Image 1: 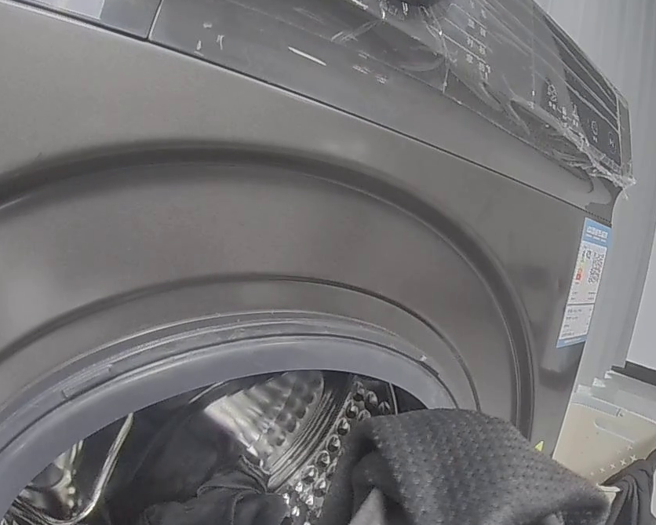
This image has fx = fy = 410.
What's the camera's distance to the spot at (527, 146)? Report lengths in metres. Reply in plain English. It's about 0.211 m away.
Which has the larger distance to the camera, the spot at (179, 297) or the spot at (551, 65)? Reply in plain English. That would be the spot at (551, 65).
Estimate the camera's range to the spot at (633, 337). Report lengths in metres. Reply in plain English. 1.949 m.
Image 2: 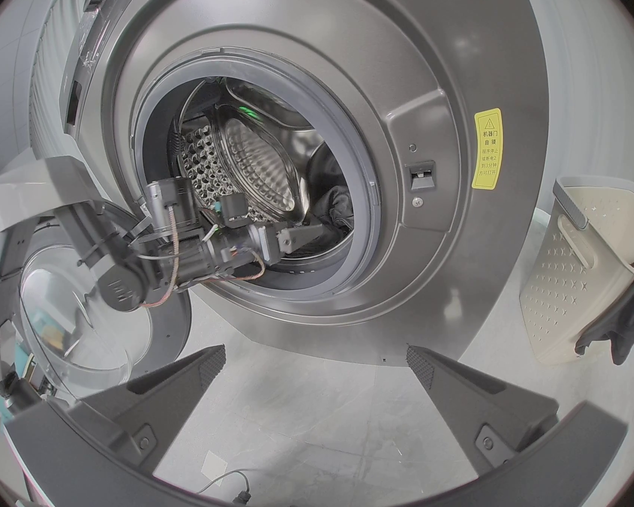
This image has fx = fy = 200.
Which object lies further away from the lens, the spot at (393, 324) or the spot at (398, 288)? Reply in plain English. I think the spot at (393, 324).
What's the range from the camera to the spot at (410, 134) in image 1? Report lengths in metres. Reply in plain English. It's about 0.170 m away.
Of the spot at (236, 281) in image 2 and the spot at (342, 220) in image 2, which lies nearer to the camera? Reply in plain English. The spot at (236, 281) in image 2, I think.
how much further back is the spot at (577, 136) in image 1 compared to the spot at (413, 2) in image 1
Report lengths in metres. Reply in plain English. Close to 0.082 m.
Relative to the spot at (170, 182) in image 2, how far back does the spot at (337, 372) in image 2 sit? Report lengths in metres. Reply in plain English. My estimate is 0.295 m.
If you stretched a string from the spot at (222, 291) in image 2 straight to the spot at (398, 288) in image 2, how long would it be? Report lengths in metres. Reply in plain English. The distance is about 0.331 m.
